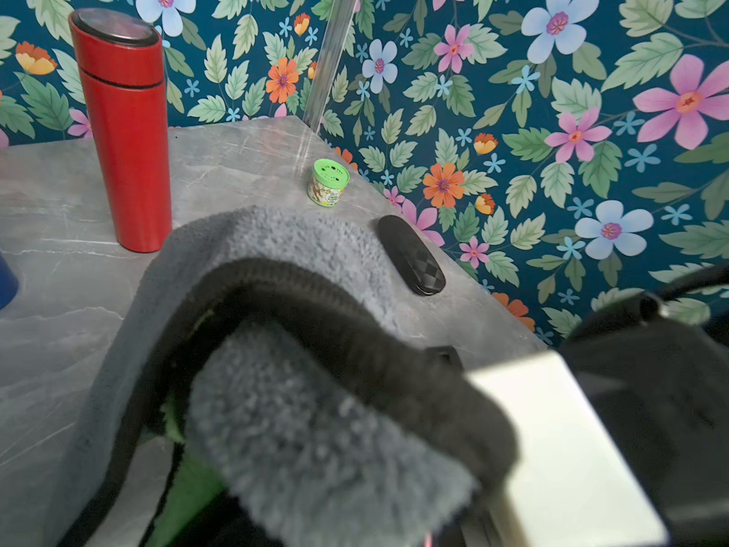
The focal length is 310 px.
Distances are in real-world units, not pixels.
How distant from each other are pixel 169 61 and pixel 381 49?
0.40m

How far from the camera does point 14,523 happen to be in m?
0.18

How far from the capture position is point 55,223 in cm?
30.3

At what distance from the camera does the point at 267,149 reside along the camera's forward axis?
548 millimetres

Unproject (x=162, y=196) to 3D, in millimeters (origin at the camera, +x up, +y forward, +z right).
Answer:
(78, 307, -219)

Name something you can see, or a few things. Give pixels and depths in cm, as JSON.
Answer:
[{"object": "black case", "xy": [412, 255], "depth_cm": 50.6}, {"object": "cloth", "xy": [285, 245], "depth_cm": 6.6}, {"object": "green-lidded jar", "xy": [329, 183], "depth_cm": 49.8}]

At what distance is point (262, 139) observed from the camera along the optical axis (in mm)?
561

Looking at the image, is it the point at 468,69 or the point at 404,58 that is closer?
the point at 468,69

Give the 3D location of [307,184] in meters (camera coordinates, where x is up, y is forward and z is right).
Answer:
(0.148, 0.537, -0.105)

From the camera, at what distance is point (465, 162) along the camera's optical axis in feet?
1.95

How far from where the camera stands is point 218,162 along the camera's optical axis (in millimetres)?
470

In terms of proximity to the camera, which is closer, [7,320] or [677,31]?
[7,320]

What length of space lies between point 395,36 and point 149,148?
1.739 ft

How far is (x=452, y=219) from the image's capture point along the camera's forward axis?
0.64m

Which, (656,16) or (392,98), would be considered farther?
(392,98)

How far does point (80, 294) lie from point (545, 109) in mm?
648

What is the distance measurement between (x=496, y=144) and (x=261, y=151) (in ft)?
1.35

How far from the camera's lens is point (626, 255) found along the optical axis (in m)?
0.49
